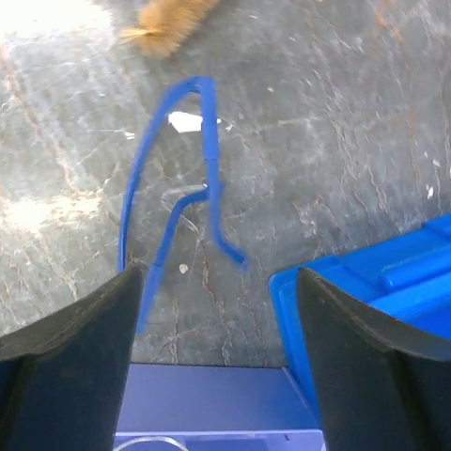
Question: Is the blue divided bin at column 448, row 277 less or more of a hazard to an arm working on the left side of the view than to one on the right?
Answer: Less.

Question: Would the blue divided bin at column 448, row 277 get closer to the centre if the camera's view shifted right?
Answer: Yes.

